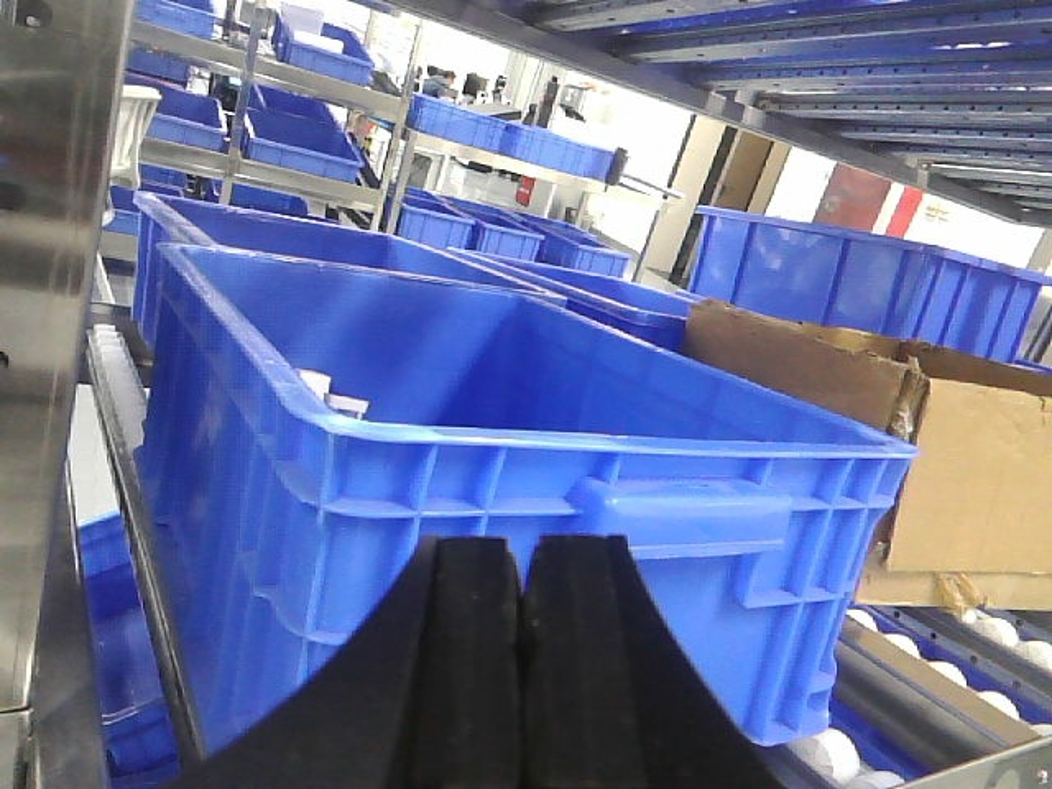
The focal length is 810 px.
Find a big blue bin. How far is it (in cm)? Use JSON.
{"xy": [331, 489], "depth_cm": 26.0}
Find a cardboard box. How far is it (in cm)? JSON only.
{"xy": [965, 538], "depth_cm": 67.7}
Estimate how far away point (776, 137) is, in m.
1.18
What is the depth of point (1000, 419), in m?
0.66
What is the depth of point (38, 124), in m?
0.21
